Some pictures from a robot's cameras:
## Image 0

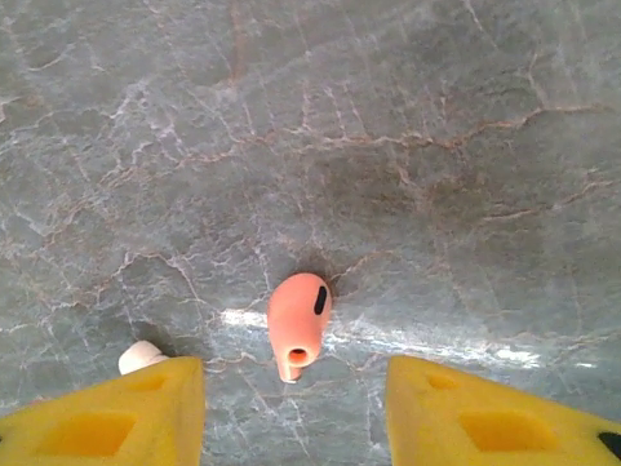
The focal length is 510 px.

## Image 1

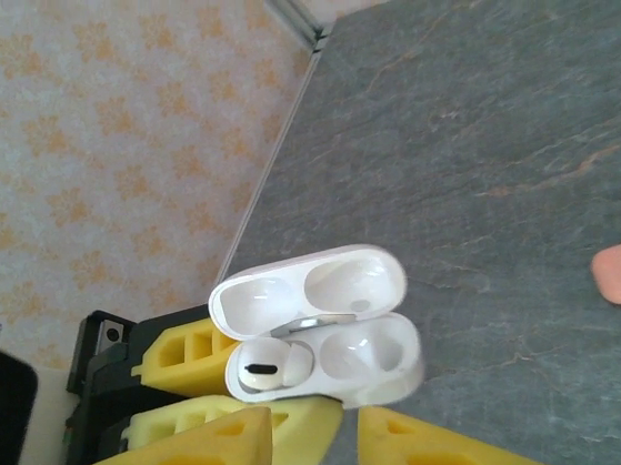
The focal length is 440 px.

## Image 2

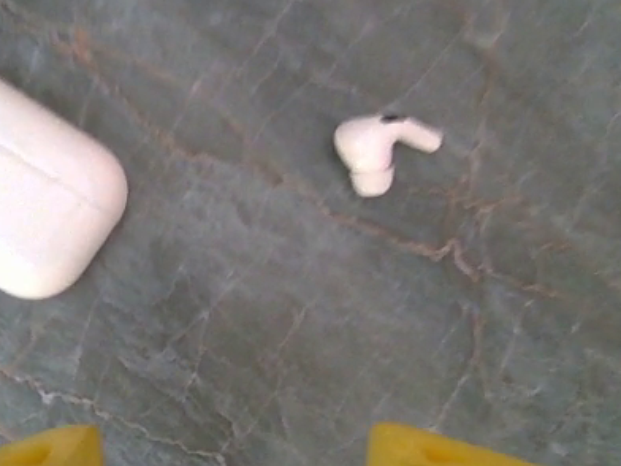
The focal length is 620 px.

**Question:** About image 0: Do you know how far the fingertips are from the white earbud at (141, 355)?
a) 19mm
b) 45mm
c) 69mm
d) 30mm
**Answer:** c)

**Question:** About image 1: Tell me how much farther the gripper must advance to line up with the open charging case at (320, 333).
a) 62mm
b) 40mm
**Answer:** b)

